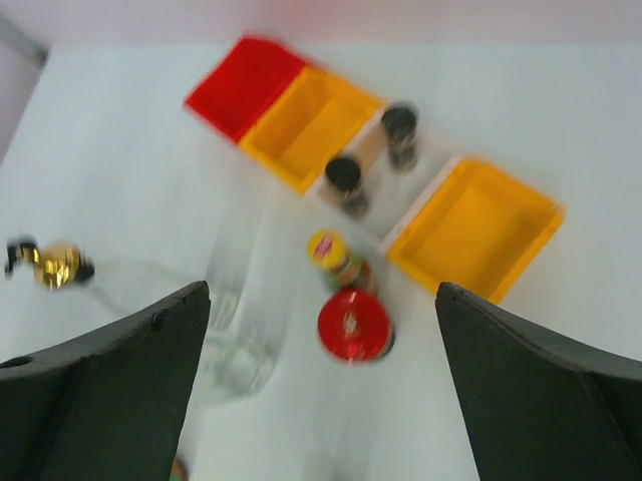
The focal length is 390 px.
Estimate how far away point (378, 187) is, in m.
0.525
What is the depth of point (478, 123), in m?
0.522
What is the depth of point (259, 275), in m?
0.528
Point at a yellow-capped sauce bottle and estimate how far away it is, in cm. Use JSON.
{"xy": [344, 268], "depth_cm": 34.2}
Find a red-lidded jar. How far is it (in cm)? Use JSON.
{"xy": [355, 325], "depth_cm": 34.6}
